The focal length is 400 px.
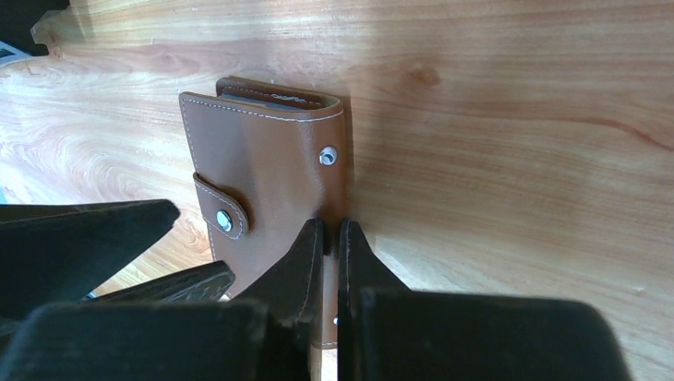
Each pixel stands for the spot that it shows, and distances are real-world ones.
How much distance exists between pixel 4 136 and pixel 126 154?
0.32m

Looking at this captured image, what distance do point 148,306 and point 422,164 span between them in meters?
0.10

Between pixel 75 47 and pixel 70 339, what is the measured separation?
28.0 centimetres

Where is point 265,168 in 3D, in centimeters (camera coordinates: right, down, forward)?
(-2.7, -0.8, 14.6)

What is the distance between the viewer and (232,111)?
0.474ft

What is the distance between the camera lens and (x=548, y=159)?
3.99 inches

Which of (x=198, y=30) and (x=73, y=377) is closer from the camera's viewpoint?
(x=73, y=377)

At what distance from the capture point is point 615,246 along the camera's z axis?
0.10m

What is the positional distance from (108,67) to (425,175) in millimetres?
205

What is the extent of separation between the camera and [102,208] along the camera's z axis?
14.2 cm

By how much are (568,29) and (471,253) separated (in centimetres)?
6.8

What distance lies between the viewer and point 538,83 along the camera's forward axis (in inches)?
3.78

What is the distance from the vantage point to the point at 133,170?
0.26 meters

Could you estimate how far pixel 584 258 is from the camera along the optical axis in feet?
0.34

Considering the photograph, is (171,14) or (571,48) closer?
(571,48)

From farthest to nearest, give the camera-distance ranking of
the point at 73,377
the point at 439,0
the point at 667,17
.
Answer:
1. the point at 439,0
2. the point at 667,17
3. the point at 73,377

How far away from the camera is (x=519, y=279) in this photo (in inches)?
4.68

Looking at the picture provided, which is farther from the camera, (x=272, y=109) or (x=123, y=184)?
(x=123, y=184)

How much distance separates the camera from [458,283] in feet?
0.44

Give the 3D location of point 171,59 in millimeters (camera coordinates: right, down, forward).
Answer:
(-80, -63, 187)

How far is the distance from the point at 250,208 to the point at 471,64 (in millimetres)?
100

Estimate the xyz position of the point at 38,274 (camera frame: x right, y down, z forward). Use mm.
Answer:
(-102, 29, 133)

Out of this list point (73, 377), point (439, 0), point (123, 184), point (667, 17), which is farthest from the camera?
point (123, 184)
